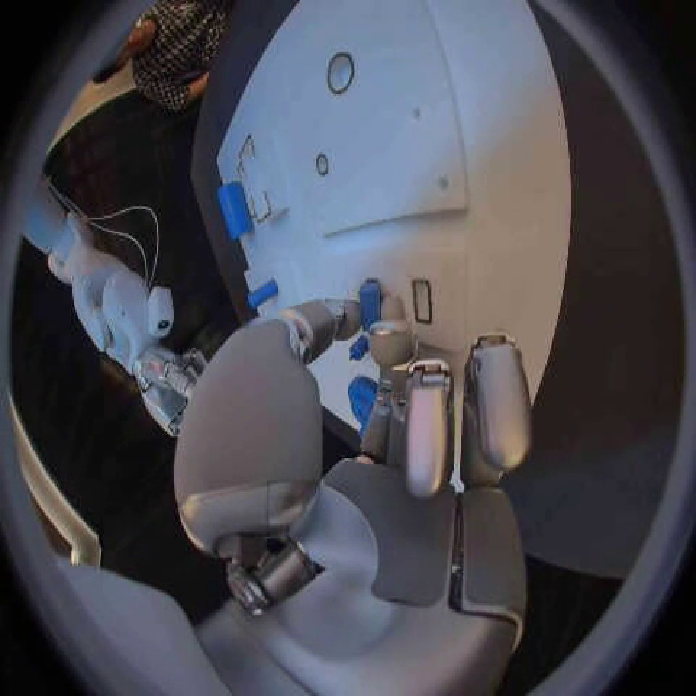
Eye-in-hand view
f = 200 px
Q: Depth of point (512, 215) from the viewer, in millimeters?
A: 66 millimeters
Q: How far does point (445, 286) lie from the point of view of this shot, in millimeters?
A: 103 millimeters
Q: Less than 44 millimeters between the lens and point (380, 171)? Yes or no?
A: No
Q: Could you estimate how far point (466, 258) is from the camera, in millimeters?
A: 91 millimeters
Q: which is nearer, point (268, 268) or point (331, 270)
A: Point (331, 270)
